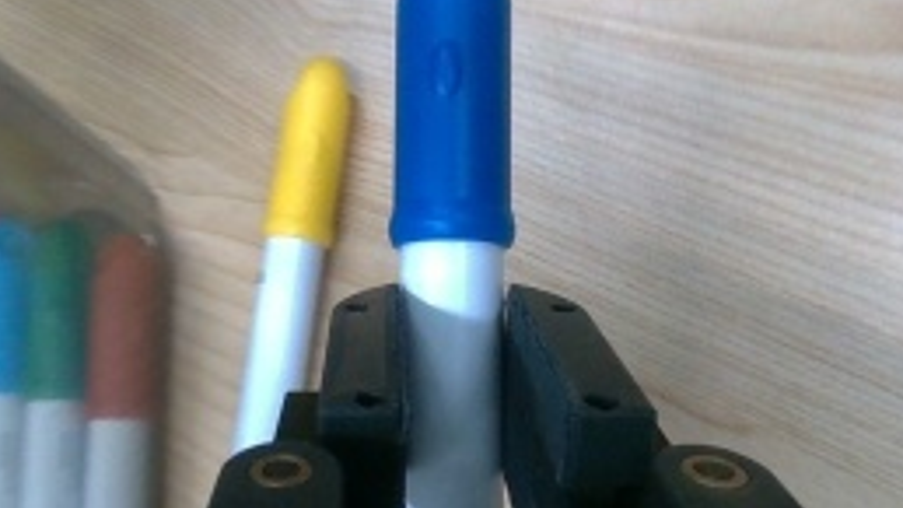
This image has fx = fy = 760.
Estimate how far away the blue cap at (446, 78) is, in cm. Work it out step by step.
Physical size ≈ 1.6 cm
Edge pixels: (397, 78), (509, 78)
Apparent size = 509 − 397 = 112 px
Distance = focal length × physical size / apparent size = 760 × 1.6 / 112 = 10.9 cm
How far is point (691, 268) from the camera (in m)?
0.167
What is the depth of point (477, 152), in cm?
10.1
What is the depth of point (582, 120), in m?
0.179
